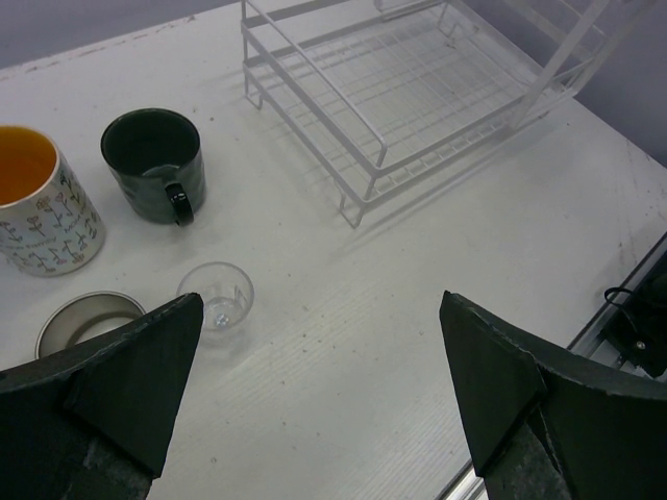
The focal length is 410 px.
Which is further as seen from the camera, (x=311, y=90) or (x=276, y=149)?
(x=311, y=90)

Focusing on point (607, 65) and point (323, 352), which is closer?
point (323, 352)

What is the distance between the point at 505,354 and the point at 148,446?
94 millimetres

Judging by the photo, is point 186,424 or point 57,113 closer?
point 186,424

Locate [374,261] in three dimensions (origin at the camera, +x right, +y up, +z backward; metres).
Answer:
(0.039, -0.010, -0.461)

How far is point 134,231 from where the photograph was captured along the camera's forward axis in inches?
16.96

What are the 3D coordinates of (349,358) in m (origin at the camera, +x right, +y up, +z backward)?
(0.009, -0.105, -0.404)

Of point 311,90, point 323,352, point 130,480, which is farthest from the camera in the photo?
point 311,90

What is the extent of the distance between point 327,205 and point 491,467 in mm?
403

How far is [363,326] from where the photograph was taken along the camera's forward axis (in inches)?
16.61

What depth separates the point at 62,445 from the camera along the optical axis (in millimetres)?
73

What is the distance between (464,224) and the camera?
509 millimetres

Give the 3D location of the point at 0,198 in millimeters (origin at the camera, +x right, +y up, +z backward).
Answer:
(-289, 47, -342)

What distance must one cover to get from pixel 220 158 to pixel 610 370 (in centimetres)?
48.3

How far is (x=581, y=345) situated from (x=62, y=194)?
53.5 centimetres

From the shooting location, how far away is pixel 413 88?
2.033 ft

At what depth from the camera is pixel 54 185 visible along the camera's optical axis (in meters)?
0.320

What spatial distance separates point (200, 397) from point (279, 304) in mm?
114

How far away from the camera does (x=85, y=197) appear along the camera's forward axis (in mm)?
378

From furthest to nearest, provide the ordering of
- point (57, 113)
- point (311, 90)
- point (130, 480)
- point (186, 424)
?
point (311, 90) > point (57, 113) > point (186, 424) > point (130, 480)

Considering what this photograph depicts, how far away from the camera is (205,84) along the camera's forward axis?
55.2cm

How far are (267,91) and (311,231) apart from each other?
0.195 meters

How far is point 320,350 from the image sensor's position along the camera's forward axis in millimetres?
403
